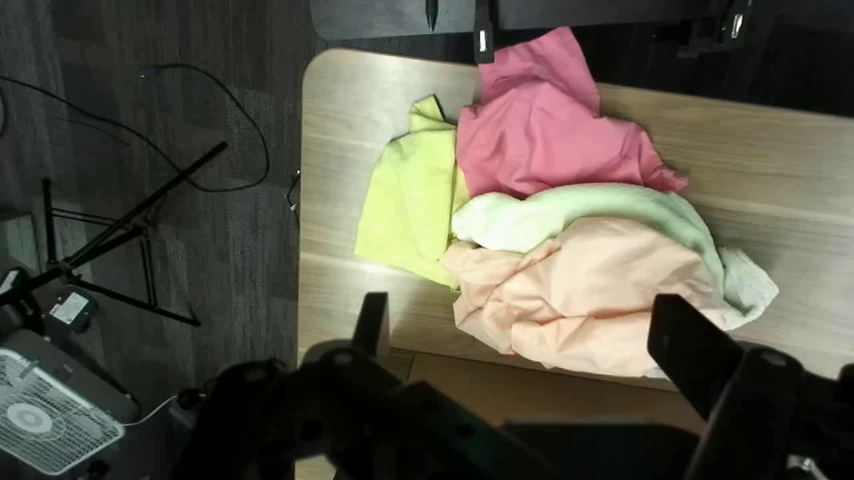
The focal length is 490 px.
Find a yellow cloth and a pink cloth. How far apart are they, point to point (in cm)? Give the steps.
Yellow cloth: at (416, 189), depth ~ 58.6 cm
Pink cloth: at (552, 304), depth ~ 57.4 cm
Difference in the image plane ~ 21.1 cm
Depth difference = 58.6 - 57.4 = 1.2 cm
Total distance = sqrt(difference in the image plane**2 + depth difference**2) = sqrt(21.1**2 + 1.2**2) = 21.1 cm
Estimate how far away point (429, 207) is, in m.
0.595
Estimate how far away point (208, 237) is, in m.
1.604
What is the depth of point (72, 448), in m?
1.964
